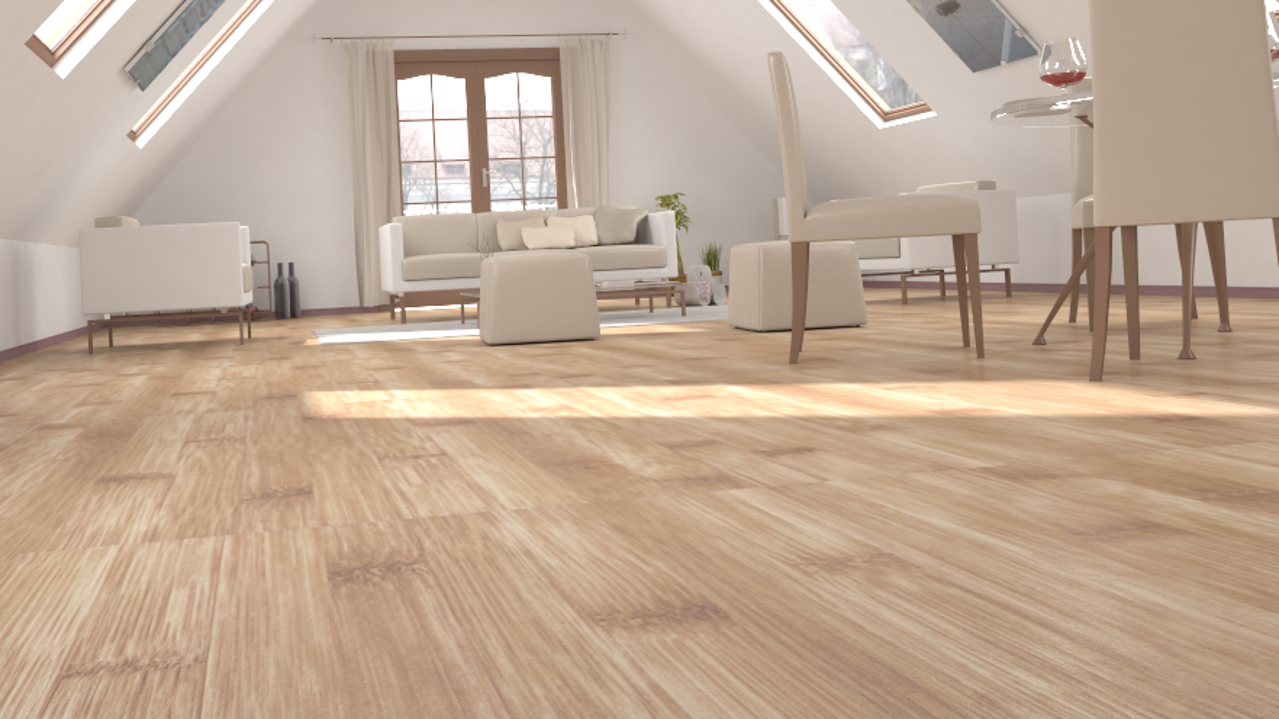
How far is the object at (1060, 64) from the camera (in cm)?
390.0
